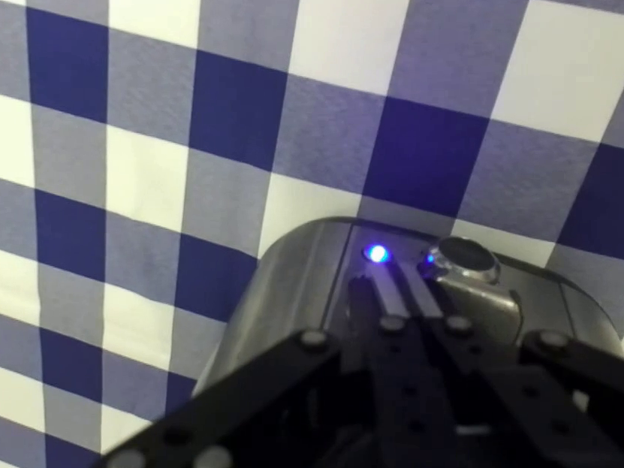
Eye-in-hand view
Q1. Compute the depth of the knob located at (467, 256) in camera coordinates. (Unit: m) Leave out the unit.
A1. 0.191

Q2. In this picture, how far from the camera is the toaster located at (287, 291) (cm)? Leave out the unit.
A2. 19.3

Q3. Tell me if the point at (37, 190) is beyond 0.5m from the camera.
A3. No.

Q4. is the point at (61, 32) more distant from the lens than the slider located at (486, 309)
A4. Yes.

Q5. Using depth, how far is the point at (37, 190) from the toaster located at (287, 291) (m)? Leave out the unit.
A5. 0.163

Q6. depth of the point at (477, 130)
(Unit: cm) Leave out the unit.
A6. 22.0

